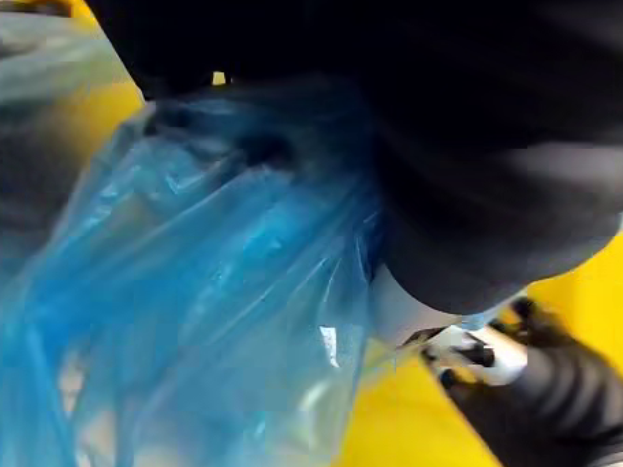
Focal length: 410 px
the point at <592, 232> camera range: 2.3 in
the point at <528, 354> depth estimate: 5.3 in
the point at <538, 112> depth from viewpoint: 2.0 in
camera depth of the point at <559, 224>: 2.2 in
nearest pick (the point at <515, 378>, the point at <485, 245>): the point at <485, 245>
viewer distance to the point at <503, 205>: 2.3 in
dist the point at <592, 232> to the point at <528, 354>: 3.6 in
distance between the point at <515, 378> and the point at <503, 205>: 4.0 in
